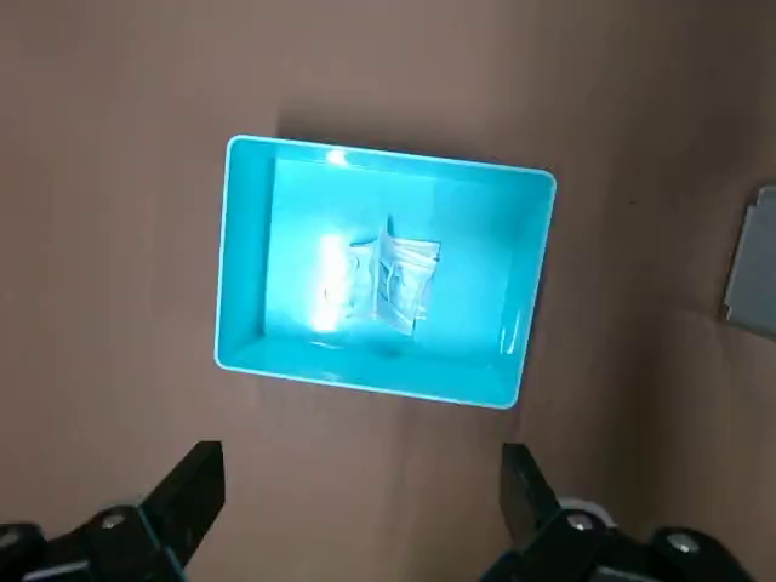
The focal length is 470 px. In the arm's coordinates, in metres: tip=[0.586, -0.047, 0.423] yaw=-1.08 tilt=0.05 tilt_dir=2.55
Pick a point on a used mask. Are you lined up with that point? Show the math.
Used mask: pixel (393, 280)
Spot straight below the gripper: (405, 287)
Gap right in the picture ≈ -0.014 m
Gap up in the picture ≈ 0.008 m
Picture right, in the arm's axes = (cos(yaw), sin(yaw)) = (cos(-1.08), sin(-1.08)) = (0.471, -0.882)
Picture up, in the arm's axes = (-sin(yaw), cos(yaw)) = (0.882, 0.471)
Move = gap right × picture right + gap up × picture up = -0.014 × (0.471, -0.882) + 0.008 × (0.882, 0.471) = (0.000, 0.016) m
New position = tip + move = (0.586, -0.047) + (0.000, 0.016) = (0.586, -0.031) m
Length of the move = √(0.000² + 0.016²) = 0.016 m
Lined up (within 0.02 m)? 0.016 < 0.02, so yes
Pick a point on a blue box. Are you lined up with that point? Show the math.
Blue box: pixel (523, 291)
Spot straight below the gripper: (405, 287)
Gap right in the picture ≈ 0.127 m
Gap up in the picture ≈ 0.005 m
Picture right, in the arm's axes = (cos(yaw), sin(yaw)) = (cos(-1.08), sin(-1.08)) = (0.471, -0.882)
Picture up, in the arm's axes = (-sin(yaw), cos(yaw)) = (0.882, 0.471)
Move = gap right × picture right + gap up × picture up = 0.127 × (0.471, -0.882) + 0.005 × (0.882, 0.471) = (0.064, -0.110) m
New position = tip + move = (0.586, -0.047) + (0.064, -0.110) = (0.650, -0.157) m
Length of the move = √(0.064² + (-0.110)²) = 0.127 m
Lined up (within 0.02 m)? 0.127 ≥ 0.02, so no
